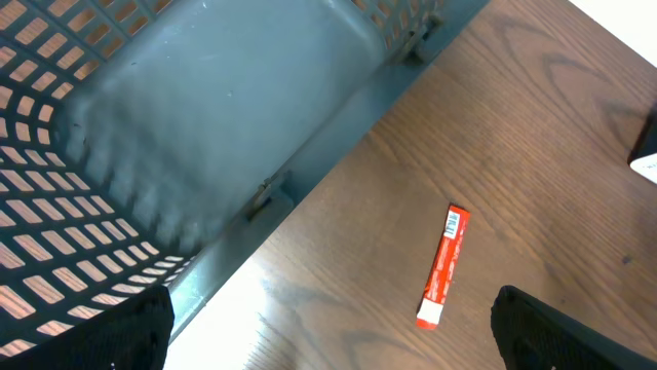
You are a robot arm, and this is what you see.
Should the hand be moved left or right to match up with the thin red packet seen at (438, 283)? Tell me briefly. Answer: Confirmed: right.
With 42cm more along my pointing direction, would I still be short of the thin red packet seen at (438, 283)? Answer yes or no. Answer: no
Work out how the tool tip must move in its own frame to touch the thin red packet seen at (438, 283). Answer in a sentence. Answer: You'd move 13.8cm to the right, 22.7cm down and 25.7cm forward.
